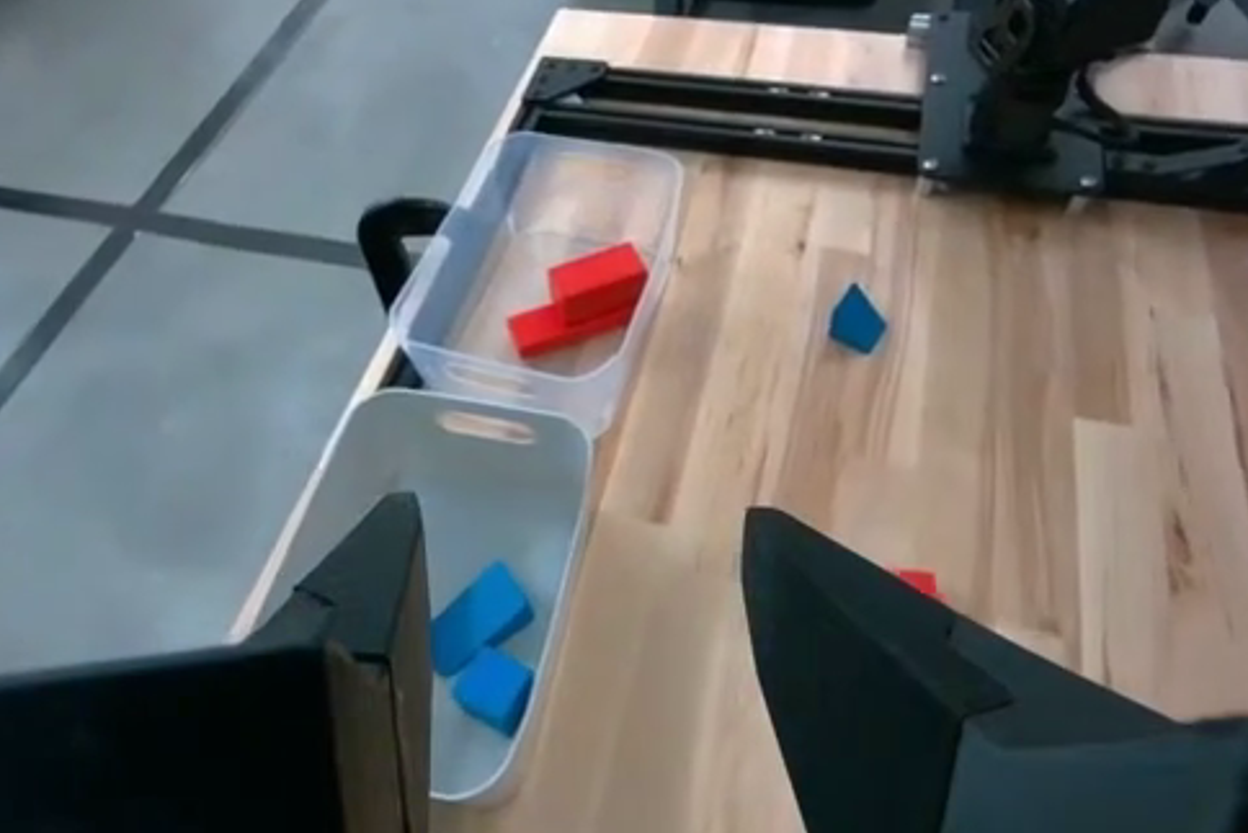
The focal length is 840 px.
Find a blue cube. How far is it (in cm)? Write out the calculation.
Pixel: (493, 684)
Edges: (465, 671), (525, 705)
Apparent size = √((525 − 465)² + (705 − 671)²) = 69 px
True size ≈ 3.5 cm
Distance = focal length × true size / apparent size = 840 × 3.5 / 69 = 42.6 cm
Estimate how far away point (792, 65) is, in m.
0.726
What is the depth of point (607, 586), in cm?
47.6
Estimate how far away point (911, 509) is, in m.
0.486
